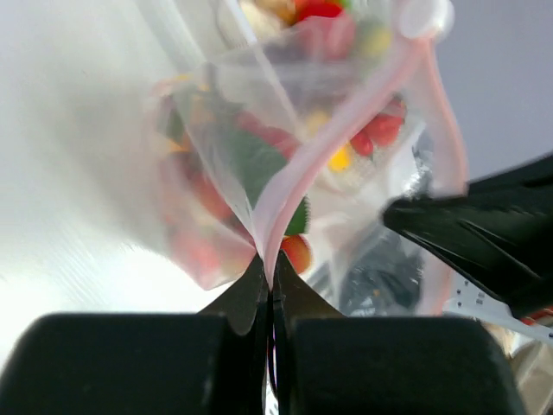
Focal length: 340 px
Input: Nearer to camera: the spot at x=54, y=241, or the spot at x=445, y=195?
(A) the spot at x=445, y=195
(B) the spot at x=54, y=241
Output: A
Input: What depth would a depth sensor at the camera report for the spot at x=211, y=48?
(A) 1.923 m
(B) 0.452 m
(C) 0.933 m
Output: B
Input: Guess how far the spot at x=126, y=159 is from the lens.
(A) 0.249 m
(B) 1.074 m
(C) 0.405 m
(D) 0.659 m
Output: C
Input: Depth estimate for the spot at x=2, y=105, please.
(A) 0.154 m
(B) 1.589 m
(C) 0.335 m
(D) 0.730 m
Output: C
Input: I need to know which of the spot at x=140, y=35 and the spot at x=315, y=306 is farther from the camera.
(A) the spot at x=315, y=306
(B) the spot at x=140, y=35
Output: B
Input: How long would a straight line from the spot at x=140, y=35 to the spot at x=54, y=241 be?
(A) 0.500 m
(B) 0.261 m
Output: B
